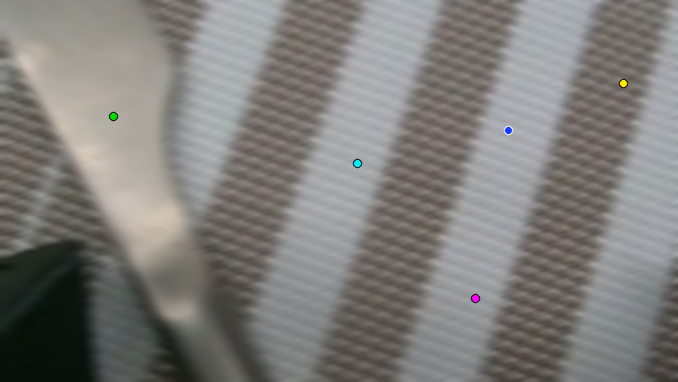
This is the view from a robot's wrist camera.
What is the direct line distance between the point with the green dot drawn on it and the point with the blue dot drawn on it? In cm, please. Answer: roughly 5.9 cm
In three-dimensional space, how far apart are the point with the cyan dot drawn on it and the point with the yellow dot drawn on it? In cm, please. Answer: roughly 4.3 cm
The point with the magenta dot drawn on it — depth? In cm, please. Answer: roughly 10.4 cm
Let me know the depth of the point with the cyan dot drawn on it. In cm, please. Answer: roughly 10.7 cm
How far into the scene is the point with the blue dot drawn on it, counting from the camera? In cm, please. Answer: roughly 10.9 cm
